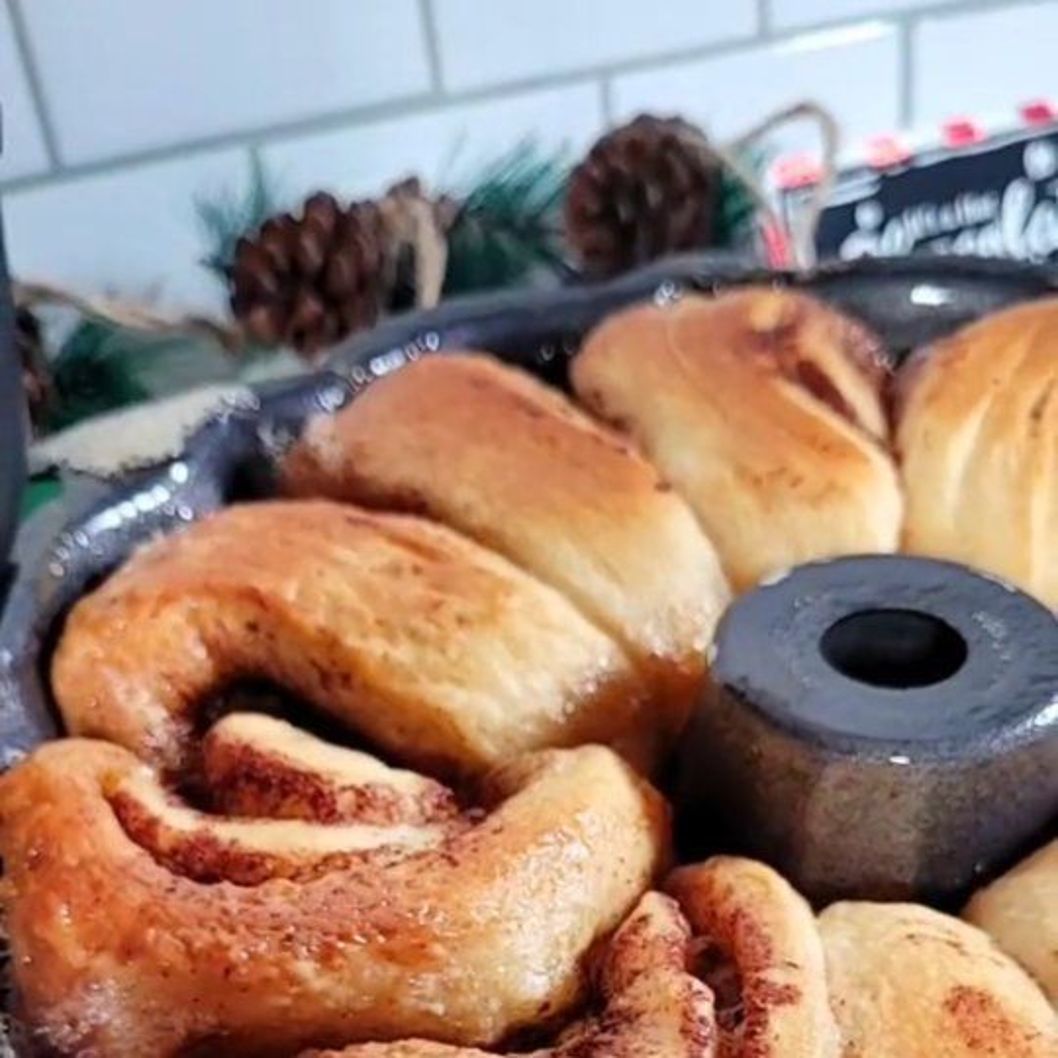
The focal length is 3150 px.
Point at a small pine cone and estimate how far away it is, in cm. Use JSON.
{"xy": [310, 275], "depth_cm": 79.2}
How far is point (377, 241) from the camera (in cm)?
79.0
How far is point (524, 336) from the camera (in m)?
0.657
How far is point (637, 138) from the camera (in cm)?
81.3
